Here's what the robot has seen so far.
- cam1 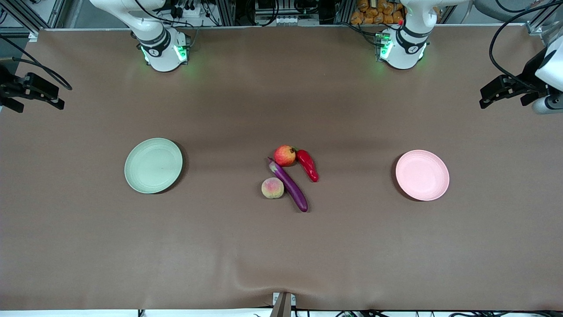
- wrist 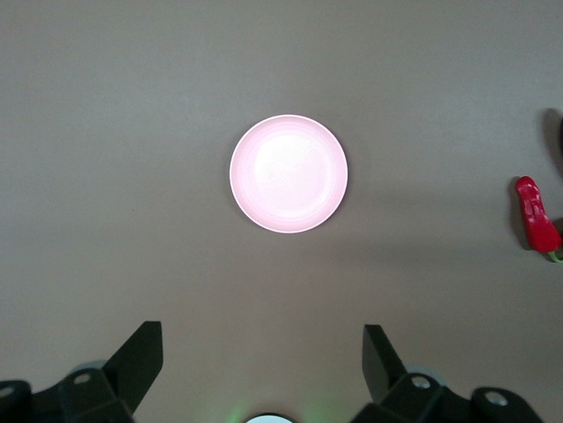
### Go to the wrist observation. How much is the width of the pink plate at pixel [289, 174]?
roughly 19.9 centimetres

